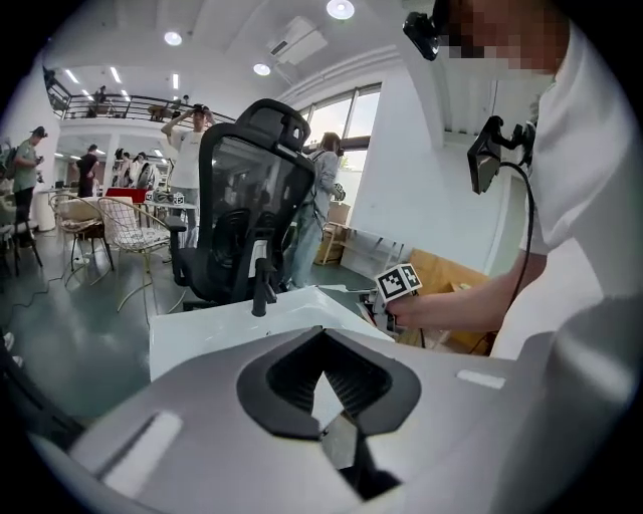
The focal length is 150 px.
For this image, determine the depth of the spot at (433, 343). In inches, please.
around 57.7 inches
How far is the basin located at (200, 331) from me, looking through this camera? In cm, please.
around 29.9 centimetres
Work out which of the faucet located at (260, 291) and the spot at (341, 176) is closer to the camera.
the faucet located at (260, 291)
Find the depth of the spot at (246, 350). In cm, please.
around 6.9 centimetres
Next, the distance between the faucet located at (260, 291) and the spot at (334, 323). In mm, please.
around 267 millimetres
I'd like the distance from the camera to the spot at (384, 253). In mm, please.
around 2228 millimetres
